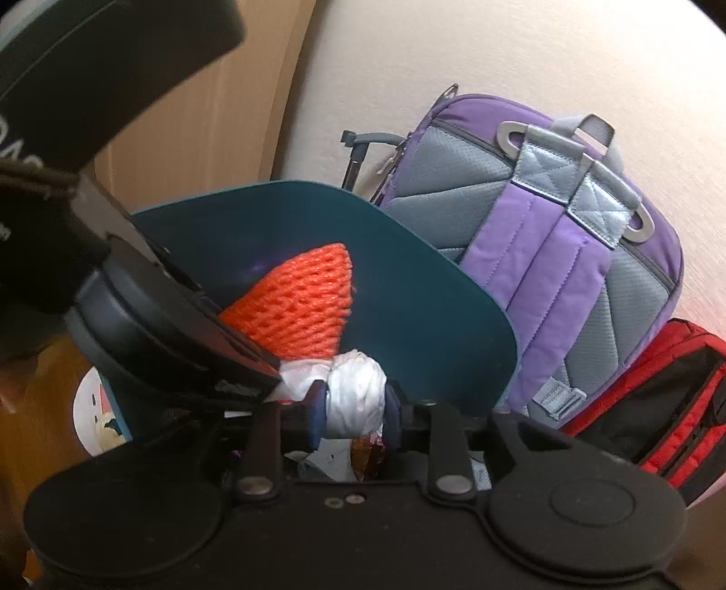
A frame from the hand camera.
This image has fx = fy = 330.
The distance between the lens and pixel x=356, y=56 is 0.46 m.
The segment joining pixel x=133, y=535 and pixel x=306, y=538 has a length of 0.03 m.
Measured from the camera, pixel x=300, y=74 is 0.54 m away.
